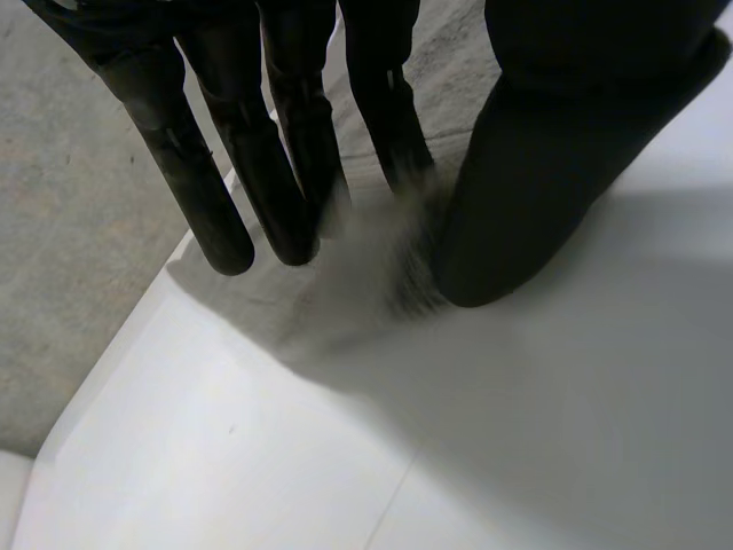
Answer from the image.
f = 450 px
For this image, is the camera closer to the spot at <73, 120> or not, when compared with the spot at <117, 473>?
No
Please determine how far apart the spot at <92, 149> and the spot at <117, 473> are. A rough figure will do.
39 centimetres
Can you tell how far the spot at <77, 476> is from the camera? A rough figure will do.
36 centimetres
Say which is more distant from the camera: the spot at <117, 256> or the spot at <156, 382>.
The spot at <117, 256>
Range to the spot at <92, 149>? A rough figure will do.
52 centimetres
